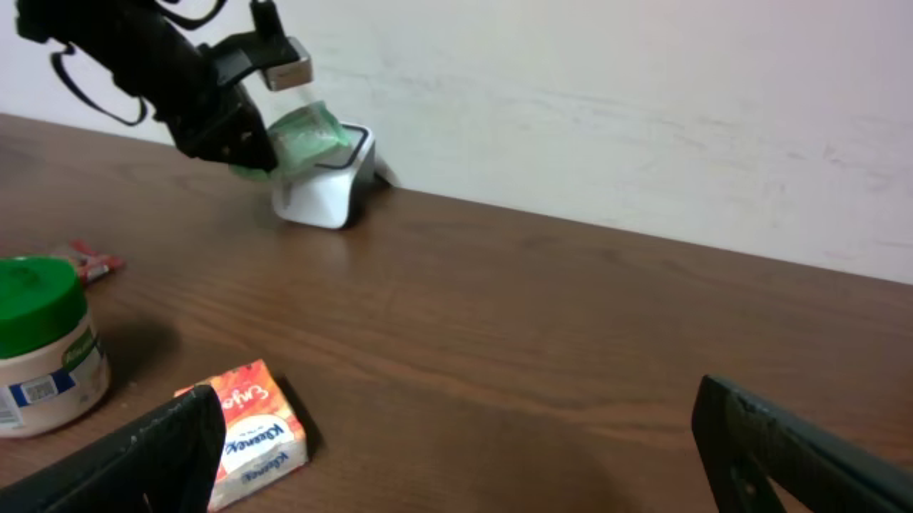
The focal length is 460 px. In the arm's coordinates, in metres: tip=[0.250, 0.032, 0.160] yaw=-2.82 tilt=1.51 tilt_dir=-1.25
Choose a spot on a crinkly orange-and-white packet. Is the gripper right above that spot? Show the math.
Crinkly orange-and-white packet: pixel (264, 451)
Going straight down, the gripper lands: below the image
Offset right in the image ≈ -0.084 m
Offset up in the image ≈ 0.092 m
Image right, in the arm's axes = (cos(yaw), sin(yaw)) = (cos(-2.82), sin(-2.82)) = (-0.949, -0.316)
Image up, in the arm's axes = (-sin(yaw), cos(yaw)) = (0.316, -0.949)
Move = offset right × image right + offset up × image up = -0.084 × (-0.949, -0.316) + 0.092 × (0.316, -0.949) = (0.109, -0.061) m
Target = tip + move = (0.250, 0.032) + (0.109, -0.061) = (0.359, -0.029) m
Distance to move = √(0.109² + (-0.061)²) = 0.125 m
Lined up (within 0.02 m)? 0.125 ≥ 0.02, so no
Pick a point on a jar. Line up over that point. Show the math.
Jar: pixel (54, 375)
Going straight down, the gripper lands: below the image
Offset right in the image ≈ -0.203 m
Offset up in the image ≈ 0.116 m
Image right, in the arm's axes = (cos(yaw), sin(yaw)) = (cos(-2.82), sin(-2.82)) = (-0.949, -0.316)
Image up, in the arm's axes = (-sin(yaw), cos(yaw)) = (0.316, -0.949)
Move = offset right × image right + offset up × image up = -0.203 × (-0.949, -0.316) + 0.116 × (0.316, -0.949) = (0.229, -0.046) m
Target = tip + move = (0.250, 0.032) + (0.229, -0.046) = (0.479, -0.014) m
Distance to move = √(0.229² + (-0.046)²) = 0.234 m
Lined up to begin with (within 0.02 m)? 0.234 ≥ 0.02, so no
